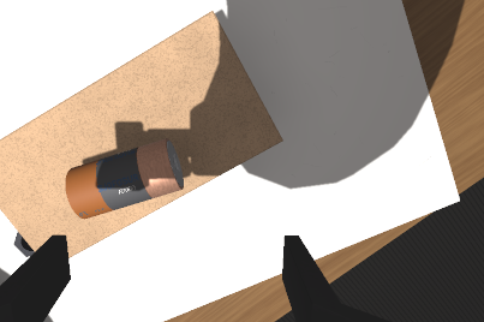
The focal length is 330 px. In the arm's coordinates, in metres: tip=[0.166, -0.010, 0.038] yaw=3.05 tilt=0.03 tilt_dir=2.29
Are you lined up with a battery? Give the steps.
Battery: at (124, 179)
Spot straight below the gripper: (188, 162)
Error right in the image ≈ -0.027 m
Error up in the image ≈ 0.002 m
Image right, in the arm's axes = (cos(yaw), sin(yaw)) = (cos(3.05), sin(3.05)) = (-0.996, 0.091)
Image up, in the arm's axes = (-sin(yaw), cos(yaw)) = (-0.091, -0.996)
Move = error right × image right + error up × image up = -0.027 × (-0.996, 0.091) + 0.002 × (-0.091, -0.996) = (0.027, -0.004) m
Goal = tip + move = (0.166, -0.010) + (0.027, -0.004) = (0.193, -0.014) m
Distance to move = √(0.027² + (-0.004)²) = 0.027 m
Lined up (within 0.02 m)? 0.027 ≥ 0.02, so no
